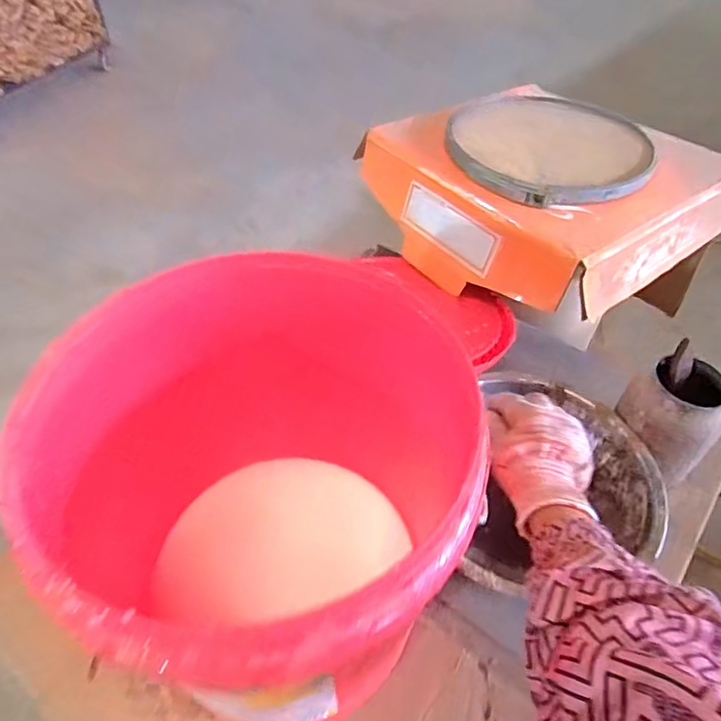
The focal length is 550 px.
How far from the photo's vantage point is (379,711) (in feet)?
1.68

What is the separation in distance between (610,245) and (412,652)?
520 mm

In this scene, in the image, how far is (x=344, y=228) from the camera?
2162 millimetres

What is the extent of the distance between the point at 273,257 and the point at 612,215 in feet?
1.65

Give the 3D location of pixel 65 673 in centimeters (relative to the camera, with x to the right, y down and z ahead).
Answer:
(-27.9, 29.6, 52.4)

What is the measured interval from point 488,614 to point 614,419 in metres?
0.27

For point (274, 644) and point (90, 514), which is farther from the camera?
point (90, 514)

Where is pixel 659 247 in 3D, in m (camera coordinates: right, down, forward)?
(0.418, -0.158, 0.773)

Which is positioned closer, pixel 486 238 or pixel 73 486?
pixel 73 486

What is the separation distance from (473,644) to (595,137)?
0.74 metres

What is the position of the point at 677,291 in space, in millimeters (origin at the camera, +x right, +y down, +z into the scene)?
(580, -126, 1012)

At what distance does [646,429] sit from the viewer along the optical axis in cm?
63.9

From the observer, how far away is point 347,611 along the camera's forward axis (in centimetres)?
27.5

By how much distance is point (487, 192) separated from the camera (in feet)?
2.51

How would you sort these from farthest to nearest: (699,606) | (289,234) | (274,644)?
(289,234) → (699,606) → (274,644)

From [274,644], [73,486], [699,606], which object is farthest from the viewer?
[73,486]

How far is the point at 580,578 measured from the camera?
0.36 meters

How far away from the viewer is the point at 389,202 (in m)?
0.89

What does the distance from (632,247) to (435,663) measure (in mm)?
553

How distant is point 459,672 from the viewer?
53.8cm

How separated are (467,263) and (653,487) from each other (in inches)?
14.86

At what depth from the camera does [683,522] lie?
0.64 metres

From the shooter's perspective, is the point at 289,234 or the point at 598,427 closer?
the point at 598,427
